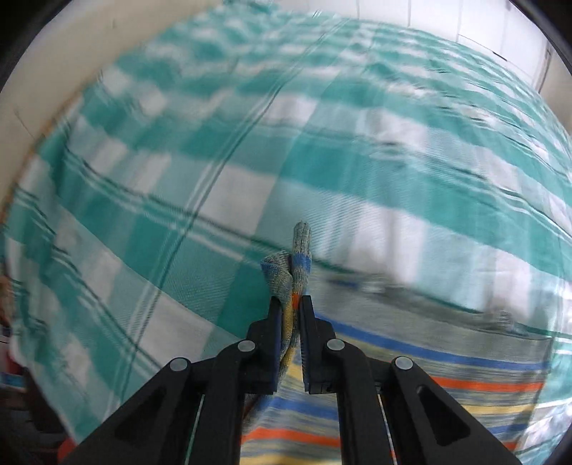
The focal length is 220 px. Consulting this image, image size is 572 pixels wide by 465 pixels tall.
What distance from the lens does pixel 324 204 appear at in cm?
21.3

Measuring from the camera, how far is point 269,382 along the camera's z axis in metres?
0.069

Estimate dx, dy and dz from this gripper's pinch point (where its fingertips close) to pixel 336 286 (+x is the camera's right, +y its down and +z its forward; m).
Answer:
(0.038, -0.002, 0.051)

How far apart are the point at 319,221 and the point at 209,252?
0.114 meters

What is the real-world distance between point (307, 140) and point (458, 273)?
224 millimetres

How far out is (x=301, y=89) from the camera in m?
0.300

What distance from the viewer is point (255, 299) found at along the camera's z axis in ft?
0.623

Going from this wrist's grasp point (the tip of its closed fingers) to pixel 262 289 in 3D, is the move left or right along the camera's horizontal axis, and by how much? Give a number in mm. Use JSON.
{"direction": "left", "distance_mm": 24}

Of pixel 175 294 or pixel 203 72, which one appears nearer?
pixel 175 294

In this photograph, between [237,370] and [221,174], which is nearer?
[237,370]

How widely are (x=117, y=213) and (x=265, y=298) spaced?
274mm

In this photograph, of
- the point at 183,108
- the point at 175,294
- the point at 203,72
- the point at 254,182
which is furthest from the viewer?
the point at 203,72

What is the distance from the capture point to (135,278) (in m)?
0.215

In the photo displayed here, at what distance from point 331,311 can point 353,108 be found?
0.273 meters

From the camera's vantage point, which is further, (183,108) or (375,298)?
(183,108)

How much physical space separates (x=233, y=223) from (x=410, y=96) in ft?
1.144

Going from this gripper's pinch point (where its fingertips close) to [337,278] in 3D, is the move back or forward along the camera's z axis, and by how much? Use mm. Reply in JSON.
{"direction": "forward", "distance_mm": 54}

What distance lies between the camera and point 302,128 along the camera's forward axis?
0.849ft

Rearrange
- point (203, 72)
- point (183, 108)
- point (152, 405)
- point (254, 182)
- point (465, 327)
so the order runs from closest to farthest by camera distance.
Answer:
point (152, 405), point (465, 327), point (254, 182), point (183, 108), point (203, 72)

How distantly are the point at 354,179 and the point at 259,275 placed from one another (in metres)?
0.137

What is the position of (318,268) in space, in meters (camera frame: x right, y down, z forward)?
(0.025, 0.020, 0.190)

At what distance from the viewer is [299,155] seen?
0.792ft

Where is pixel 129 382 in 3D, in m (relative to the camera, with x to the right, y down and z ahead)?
(-0.182, 0.156, 0.165)

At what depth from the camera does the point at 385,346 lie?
0.152 m

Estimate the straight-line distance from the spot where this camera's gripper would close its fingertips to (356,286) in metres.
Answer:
0.073

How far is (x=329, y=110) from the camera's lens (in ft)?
0.877

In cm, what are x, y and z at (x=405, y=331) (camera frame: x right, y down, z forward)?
(9.6, 7.1, 15.4)
